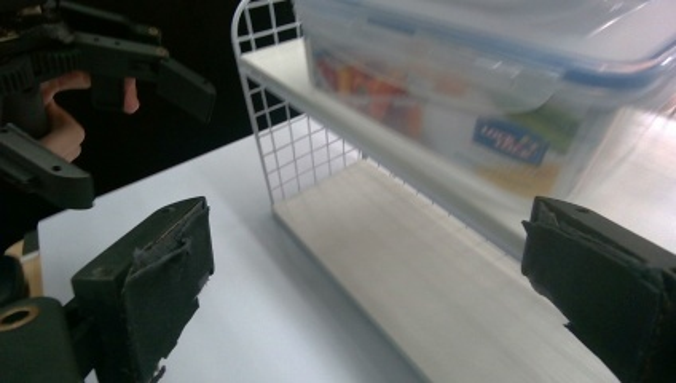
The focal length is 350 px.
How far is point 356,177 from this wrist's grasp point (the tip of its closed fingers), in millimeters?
357

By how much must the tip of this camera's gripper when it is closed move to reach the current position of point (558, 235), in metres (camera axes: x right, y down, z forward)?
(0.042, 0.004, -0.034)

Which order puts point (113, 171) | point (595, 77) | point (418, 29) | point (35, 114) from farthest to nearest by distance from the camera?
1. point (113, 171)
2. point (35, 114)
3. point (418, 29)
4. point (595, 77)

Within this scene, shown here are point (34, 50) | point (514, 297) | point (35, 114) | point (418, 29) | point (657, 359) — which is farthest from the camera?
point (514, 297)

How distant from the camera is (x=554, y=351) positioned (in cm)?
28.7

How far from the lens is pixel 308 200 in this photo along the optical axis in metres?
0.441

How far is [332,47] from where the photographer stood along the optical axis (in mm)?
200

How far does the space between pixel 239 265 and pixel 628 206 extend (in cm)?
34.4

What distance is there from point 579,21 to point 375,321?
0.268m

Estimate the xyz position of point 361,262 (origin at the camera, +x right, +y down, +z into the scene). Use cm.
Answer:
(2.5, 7.5, 36.6)

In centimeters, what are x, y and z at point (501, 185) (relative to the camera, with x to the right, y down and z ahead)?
(7.3, -0.2, 15.5)

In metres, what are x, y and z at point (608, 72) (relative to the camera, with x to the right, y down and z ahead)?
(0.083, -0.036, 0.106)

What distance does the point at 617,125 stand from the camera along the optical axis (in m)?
0.124

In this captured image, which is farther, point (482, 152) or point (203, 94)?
point (203, 94)

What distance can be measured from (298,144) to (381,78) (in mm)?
384

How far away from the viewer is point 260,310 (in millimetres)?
347

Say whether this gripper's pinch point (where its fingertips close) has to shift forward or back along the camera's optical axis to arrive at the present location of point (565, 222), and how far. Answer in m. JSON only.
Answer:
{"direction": "back", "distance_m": 0.033}

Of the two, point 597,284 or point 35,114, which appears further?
point 35,114

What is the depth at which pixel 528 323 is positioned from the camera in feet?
1.004

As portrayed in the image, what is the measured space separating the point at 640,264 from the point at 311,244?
13.31 inches

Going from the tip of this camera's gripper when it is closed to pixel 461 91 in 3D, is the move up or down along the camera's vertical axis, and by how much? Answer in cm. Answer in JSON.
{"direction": "up", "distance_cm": 4.7}

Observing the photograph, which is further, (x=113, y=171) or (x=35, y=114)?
(x=113, y=171)

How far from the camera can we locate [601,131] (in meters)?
0.119

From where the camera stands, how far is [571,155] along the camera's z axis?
12.9 cm

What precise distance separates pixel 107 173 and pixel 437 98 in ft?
3.866

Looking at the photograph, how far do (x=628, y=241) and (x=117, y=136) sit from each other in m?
1.184

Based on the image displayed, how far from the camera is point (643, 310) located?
0.200 ft
